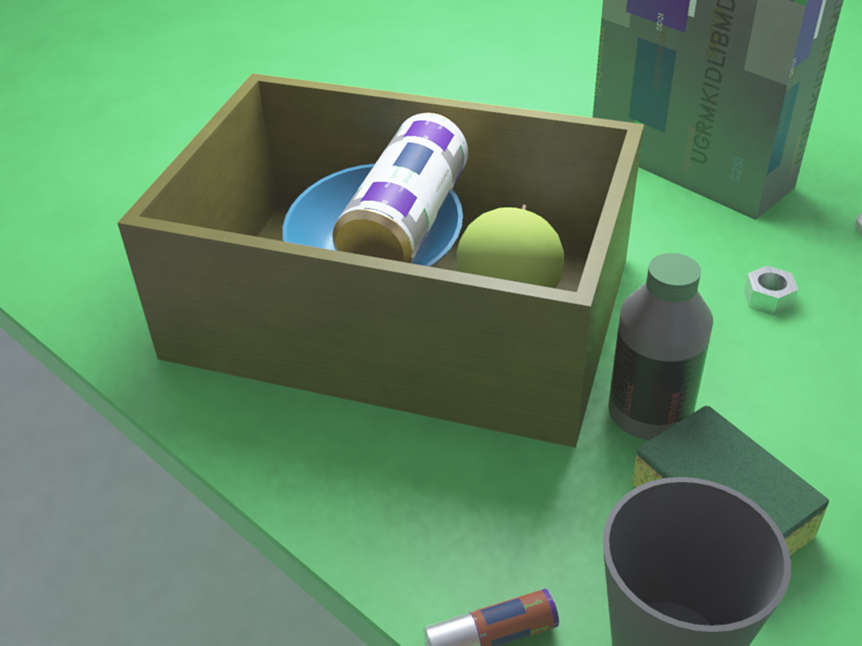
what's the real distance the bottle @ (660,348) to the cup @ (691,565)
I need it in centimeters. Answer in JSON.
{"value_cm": 12.7}
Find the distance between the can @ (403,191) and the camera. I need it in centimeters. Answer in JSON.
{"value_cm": 62.6}
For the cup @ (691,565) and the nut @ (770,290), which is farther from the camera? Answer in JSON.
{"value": "nut"}
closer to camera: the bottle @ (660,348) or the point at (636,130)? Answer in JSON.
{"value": "bottle @ (660,348)"}
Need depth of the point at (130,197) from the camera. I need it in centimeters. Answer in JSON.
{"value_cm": 86.0}
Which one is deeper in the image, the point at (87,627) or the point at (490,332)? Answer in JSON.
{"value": "point at (87,627)"}
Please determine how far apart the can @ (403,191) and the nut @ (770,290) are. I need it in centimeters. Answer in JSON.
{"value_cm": 28.4}
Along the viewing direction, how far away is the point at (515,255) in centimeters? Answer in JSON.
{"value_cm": 61.1}
